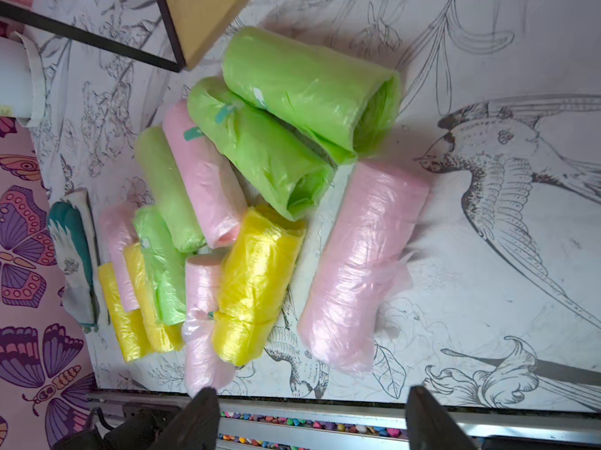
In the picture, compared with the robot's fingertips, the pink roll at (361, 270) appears higher.
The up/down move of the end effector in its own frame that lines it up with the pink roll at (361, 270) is 0.9in down.
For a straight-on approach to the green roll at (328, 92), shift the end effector 0.4in to the right and 3.1in up.
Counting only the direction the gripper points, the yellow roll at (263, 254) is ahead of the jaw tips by 6.2in.
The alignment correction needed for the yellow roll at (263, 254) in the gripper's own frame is 1.6in to the left and 1.5in down.
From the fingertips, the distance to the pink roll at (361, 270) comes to 4.6in.
